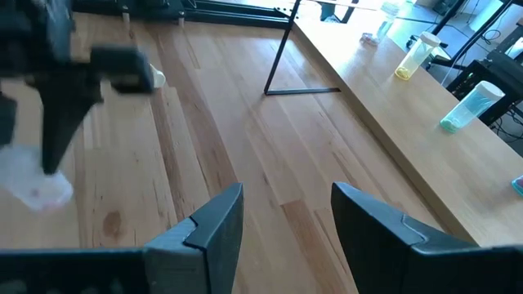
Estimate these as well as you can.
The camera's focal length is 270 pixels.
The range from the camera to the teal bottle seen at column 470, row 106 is 12 inches.
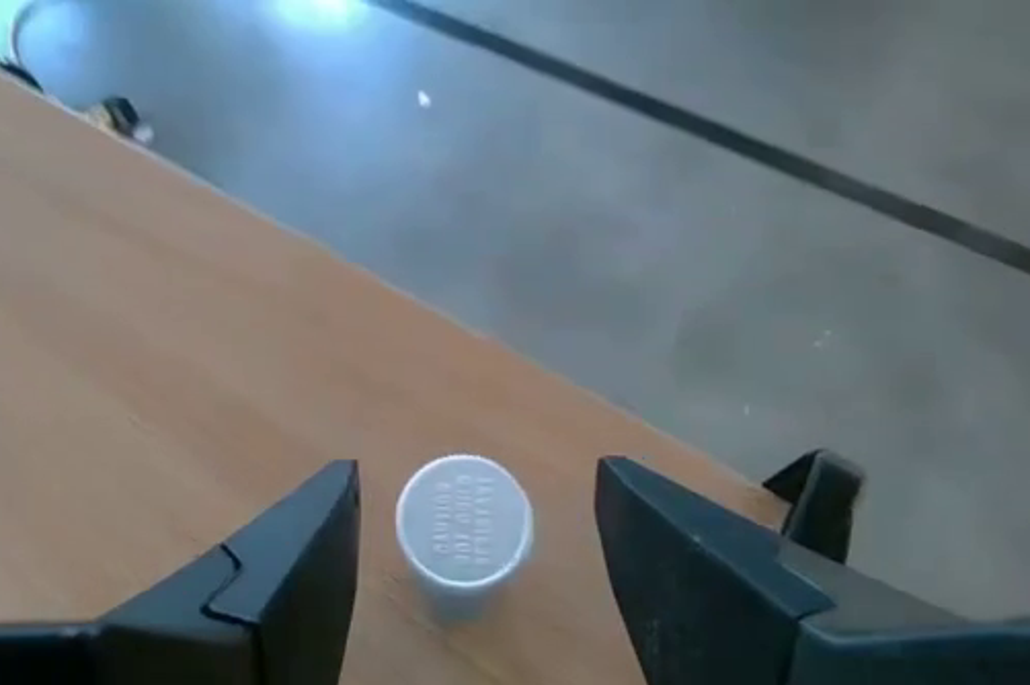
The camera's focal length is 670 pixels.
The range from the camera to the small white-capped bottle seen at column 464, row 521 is 5 inches.
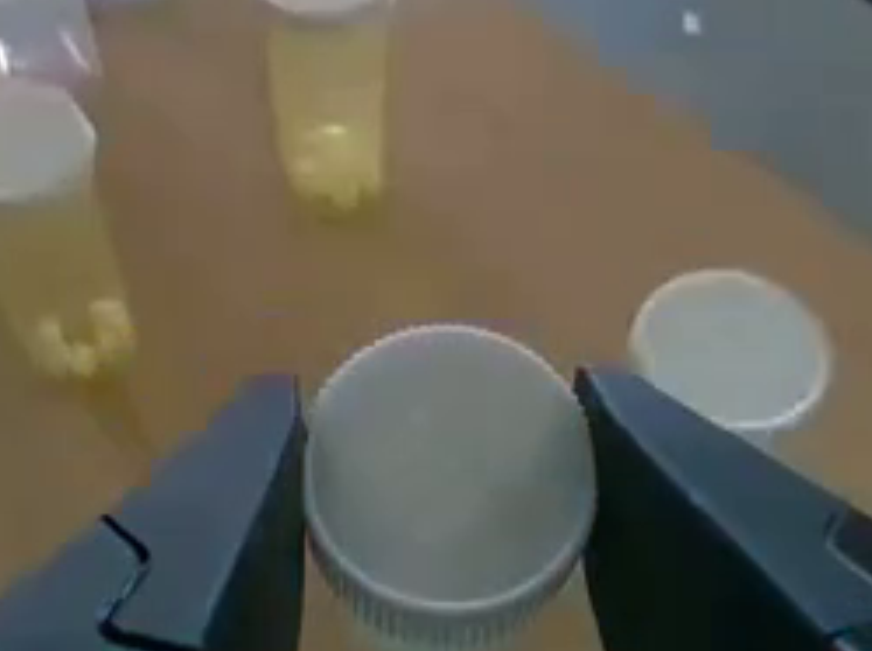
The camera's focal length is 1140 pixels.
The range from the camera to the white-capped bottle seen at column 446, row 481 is 4 inches.
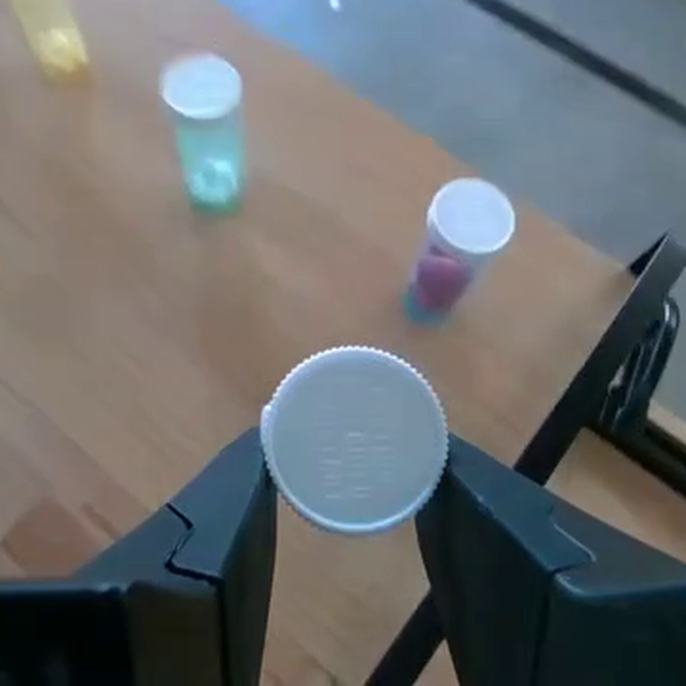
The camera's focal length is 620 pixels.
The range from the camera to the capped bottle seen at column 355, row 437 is 3 inches.
